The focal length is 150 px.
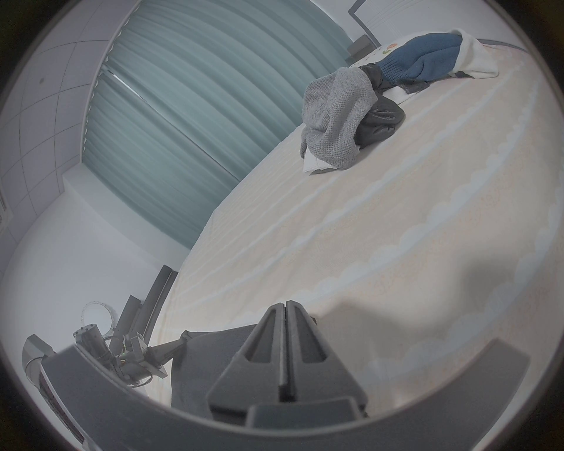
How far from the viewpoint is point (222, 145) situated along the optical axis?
1286 mm

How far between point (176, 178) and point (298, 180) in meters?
1.751

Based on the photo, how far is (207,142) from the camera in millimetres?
1264

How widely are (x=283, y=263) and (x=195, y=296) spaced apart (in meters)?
0.349

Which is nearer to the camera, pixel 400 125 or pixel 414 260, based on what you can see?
pixel 414 260

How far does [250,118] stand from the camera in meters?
1.144

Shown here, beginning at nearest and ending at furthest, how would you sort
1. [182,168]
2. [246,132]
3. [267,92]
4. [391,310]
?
1. [391,310]
2. [267,92]
3. [246,132]
4. [182,168]

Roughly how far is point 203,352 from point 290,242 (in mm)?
202

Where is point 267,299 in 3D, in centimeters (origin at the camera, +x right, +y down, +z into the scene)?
(-1.8, 9.0, 17.5)

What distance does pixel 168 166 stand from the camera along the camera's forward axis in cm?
139.3

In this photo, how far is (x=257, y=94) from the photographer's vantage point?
1.013m

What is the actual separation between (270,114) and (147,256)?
96.28 inches

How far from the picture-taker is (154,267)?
1.852m

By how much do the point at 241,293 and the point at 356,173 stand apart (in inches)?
9.70

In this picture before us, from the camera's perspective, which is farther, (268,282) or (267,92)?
(267,92)

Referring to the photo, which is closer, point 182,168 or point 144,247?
point 182,168

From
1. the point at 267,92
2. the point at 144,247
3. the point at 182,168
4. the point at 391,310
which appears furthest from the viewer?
the point at 144,247

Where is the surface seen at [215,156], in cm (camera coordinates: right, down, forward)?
(-65.8, -68.7, 135.1)

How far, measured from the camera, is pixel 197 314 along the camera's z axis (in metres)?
0.299

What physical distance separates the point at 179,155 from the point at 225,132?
0.571 metres

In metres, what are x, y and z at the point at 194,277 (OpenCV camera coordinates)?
(-0.327, 0.194, 0.506)

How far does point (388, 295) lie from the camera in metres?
0.088

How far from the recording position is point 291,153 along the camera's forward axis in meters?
0.550
